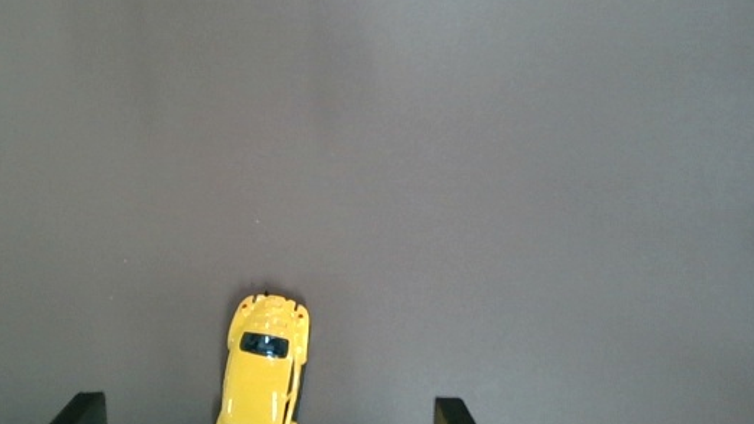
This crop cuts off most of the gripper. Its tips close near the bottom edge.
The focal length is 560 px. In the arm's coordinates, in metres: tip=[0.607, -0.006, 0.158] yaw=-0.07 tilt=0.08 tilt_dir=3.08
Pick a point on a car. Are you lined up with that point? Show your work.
Car: at (264, 385)
Going straight down, the gripper lands at: (314, 273)
Offset right in the picture: about -0.025 m
Offset up in the picture: about -0.054 m
Picture right, in the arm's axes = (cos(yaw), sin(yaw)) = (cos(-0.07), sin(-0.07)) = (0.998, -0.070)
Picture up, in the arm's axes = (-sin(yaw), cos(yaw)) = (0.070, 0.998)
Move = offset right * picture right + offset up * picture up = -0.025 * (0.998, -0.070) + (-0.054) * (0.070, 0.998) = (-0.029, -0.052) m
Target = tip + move = (0.607, -0.006) + (-0.029, -0.052) = (0.578, -0.058) m
Length of the move = sqrt((-0.029)^2 + (-0.052)^2) = 0.060 m
Lined up (within 0.02 m)? 0.060 >= 0.02, so no
